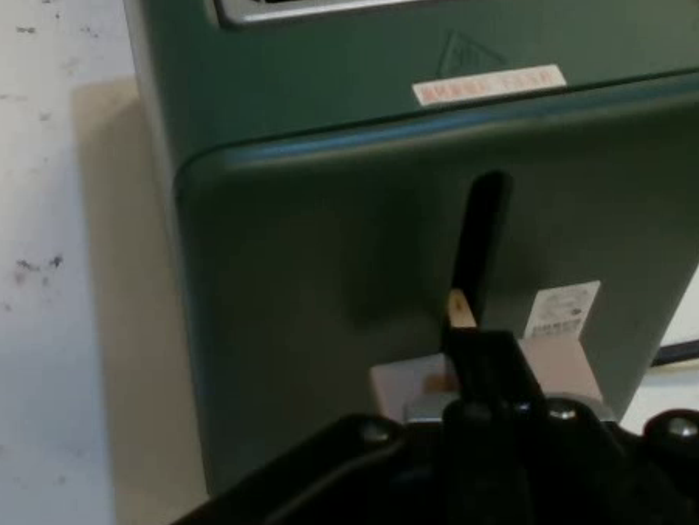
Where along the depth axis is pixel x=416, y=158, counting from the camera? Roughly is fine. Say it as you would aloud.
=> nineteen centimetres
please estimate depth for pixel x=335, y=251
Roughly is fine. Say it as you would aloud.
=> twenty centimetres
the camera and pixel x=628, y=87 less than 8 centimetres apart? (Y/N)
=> N
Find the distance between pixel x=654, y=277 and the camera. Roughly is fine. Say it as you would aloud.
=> twenty-four centimetres
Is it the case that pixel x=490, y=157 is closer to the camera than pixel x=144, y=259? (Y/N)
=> Y
